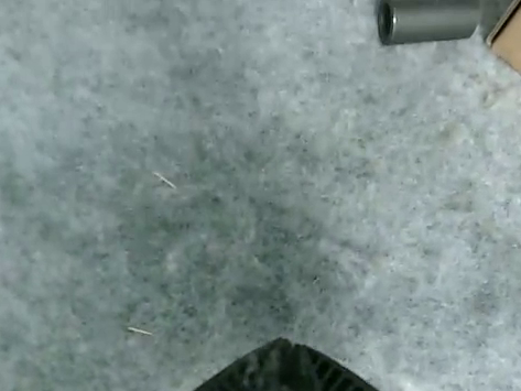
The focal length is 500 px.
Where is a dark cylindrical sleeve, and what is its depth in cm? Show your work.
Location: (429, 19)
Edges: (377, 20), (479, 20)
Size in pixels = 479 - 377 = 102 px
True size: about 3.8 cm
Depth = focal length * true size / size in pixels = 500 * 3.8 / 102 = 18.6 cm
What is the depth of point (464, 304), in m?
0.17
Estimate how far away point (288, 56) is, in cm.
18.3
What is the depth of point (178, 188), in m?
0.16
